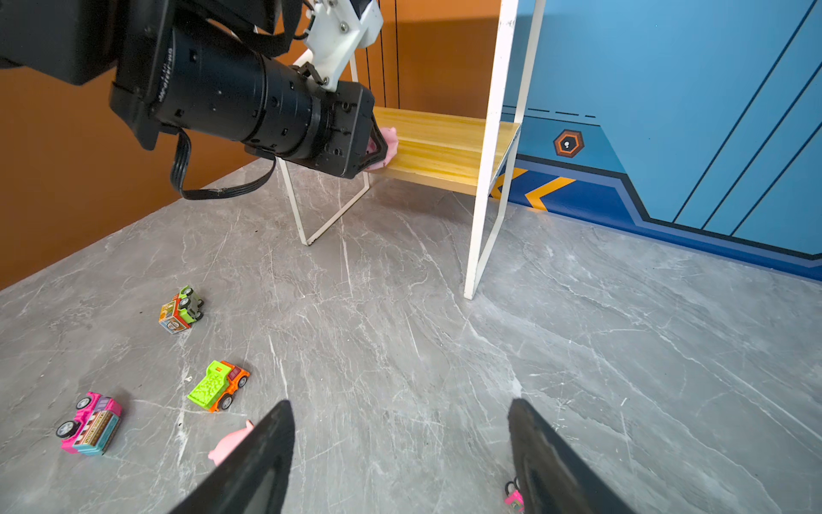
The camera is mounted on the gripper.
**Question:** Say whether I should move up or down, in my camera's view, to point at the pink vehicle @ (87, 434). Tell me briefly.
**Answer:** The gripper should go down.

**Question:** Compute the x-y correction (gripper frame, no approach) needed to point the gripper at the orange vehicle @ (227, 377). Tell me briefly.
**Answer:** Shift 7.0 in to the left and 6.4 in down.

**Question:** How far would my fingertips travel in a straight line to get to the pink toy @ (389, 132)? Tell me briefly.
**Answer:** approx 11.1 in

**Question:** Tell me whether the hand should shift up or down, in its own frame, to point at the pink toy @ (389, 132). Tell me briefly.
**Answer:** It's up in the gripper's frame.

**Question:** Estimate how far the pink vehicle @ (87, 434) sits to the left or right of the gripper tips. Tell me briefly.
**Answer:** Roughly 11.5 in to the left for the pink vehicle @ (87, 434).

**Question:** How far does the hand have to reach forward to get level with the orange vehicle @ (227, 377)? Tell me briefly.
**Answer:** 6.0 in or so.

